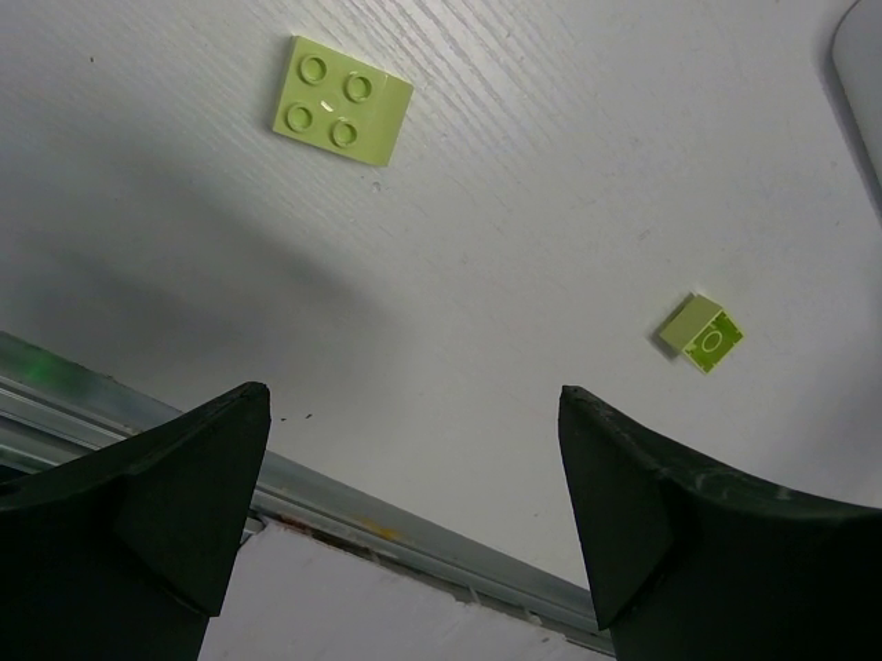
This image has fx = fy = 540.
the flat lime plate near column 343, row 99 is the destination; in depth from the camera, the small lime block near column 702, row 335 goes closer
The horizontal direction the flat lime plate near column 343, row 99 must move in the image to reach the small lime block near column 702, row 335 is right.
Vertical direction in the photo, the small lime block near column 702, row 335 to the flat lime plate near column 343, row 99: up.
